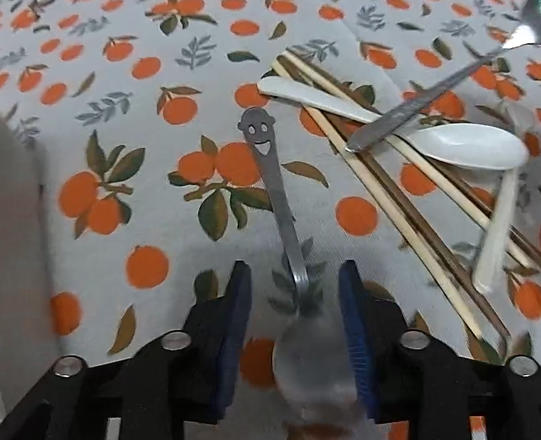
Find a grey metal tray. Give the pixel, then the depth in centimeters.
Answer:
(18, 192), 14.4 centimeters

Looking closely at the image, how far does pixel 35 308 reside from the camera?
0.132 meters

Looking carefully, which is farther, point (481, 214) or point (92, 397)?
point (481, 214)

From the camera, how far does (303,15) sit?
244 millimetres

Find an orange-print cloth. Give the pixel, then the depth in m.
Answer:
(189, 25), 0.238 m

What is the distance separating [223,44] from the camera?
0.227 metres

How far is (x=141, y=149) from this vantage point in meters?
0.189

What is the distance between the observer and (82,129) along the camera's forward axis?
195 millimetres

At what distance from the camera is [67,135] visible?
19.3 centimetres

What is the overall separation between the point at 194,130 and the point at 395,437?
0.182m

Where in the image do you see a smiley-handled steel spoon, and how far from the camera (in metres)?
(279,192), 0.177 metres

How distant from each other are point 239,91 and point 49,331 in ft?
0.543

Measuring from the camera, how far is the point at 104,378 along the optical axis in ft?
0.230

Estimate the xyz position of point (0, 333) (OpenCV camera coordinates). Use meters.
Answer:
(-0.094, 0.042, 0.098)

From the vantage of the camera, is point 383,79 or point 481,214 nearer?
point 481,214

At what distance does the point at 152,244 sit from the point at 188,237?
0.058 feet

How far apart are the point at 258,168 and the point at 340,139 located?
0.155ft

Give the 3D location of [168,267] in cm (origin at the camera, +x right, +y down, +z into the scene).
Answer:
(-4.6, 2.2, 16.0)

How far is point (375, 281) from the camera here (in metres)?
0.157

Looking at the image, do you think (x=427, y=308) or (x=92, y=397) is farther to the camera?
(x=427, y=308)

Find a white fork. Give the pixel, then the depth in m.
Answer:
(495,234), 0.157 m
